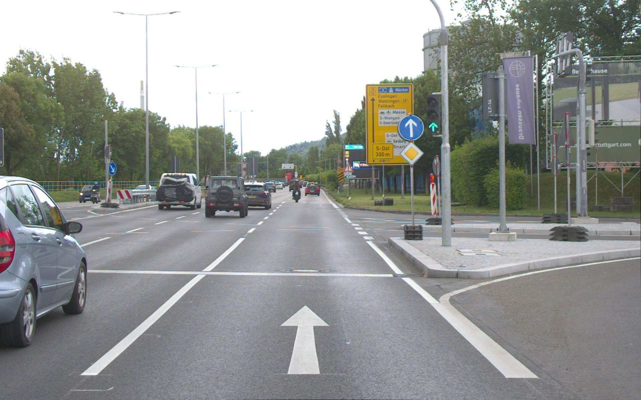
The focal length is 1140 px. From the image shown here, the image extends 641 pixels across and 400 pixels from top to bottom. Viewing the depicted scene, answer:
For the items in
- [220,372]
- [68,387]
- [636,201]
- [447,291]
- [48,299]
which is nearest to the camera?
[68,387]

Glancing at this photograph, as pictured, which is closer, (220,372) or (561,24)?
(220,372)

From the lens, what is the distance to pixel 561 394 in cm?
831

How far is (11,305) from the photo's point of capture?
9465mm

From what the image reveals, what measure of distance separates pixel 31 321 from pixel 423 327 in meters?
4.19

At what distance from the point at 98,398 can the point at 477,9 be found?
64.8 m

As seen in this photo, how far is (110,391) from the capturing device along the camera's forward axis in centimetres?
842

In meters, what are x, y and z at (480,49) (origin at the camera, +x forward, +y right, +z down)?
(69.03, 9.81, -8.82)

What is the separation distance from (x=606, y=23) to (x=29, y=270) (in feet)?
164

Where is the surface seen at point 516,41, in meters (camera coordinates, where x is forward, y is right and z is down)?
(67.32, 11.67, -9.07)

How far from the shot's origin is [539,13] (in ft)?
186

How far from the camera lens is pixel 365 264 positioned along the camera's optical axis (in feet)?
70.0

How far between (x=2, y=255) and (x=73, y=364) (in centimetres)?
110

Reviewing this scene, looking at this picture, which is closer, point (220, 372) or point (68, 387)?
point (68, 387)

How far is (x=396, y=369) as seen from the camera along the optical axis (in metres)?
9.42

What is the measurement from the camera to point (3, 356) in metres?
9.52

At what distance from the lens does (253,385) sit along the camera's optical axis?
8657 millimetres

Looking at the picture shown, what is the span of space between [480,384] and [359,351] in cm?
185

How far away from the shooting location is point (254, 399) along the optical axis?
8.15 m

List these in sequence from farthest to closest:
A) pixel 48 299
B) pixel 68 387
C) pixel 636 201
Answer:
pixel 636 201 > pixel 48 299 > pixel 68 387

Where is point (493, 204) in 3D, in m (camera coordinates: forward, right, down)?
(56.35, 8.62, 0.42)

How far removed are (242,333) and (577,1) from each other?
45123 mm

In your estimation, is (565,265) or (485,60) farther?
(485,60)
